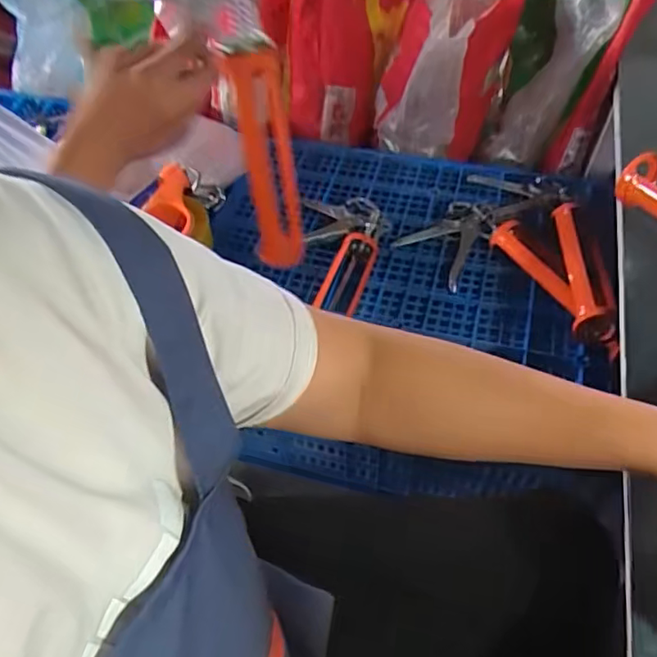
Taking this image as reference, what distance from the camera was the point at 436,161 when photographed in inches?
39.62

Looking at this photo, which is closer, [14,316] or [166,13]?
[14,316]

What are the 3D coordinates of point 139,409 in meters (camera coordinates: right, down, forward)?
(-0.083, 0.035, 0.253)

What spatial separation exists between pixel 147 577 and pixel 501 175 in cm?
88.3

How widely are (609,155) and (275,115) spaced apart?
0.606 m

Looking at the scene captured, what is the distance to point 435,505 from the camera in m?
0.608

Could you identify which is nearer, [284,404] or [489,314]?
[284,404]

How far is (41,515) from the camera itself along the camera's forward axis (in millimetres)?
215

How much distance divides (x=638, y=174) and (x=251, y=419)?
47.5cm

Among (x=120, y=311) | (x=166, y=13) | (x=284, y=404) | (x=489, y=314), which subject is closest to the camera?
(x=120, y=311)

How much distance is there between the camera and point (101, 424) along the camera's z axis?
23.5cm

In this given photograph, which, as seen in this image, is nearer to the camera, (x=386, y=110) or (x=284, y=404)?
(x=284, y=404)

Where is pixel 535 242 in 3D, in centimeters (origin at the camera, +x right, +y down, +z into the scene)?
(29.4, -12.2, 82.0)

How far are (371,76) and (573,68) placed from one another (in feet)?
1.263

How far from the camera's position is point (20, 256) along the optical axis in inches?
8.26

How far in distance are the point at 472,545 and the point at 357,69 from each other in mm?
874

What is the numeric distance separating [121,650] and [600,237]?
33.85 inches

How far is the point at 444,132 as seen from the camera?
102.4cm

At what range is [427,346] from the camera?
398 millimetres

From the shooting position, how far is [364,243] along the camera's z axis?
845 millimetres

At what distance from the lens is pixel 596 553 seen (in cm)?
54.9

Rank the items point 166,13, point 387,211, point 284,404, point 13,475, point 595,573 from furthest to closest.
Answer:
point 166,13
point 387,211
point 595,573
point 284,404
point 13,475

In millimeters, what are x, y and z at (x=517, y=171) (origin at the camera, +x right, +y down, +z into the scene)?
(319, -265, 977)
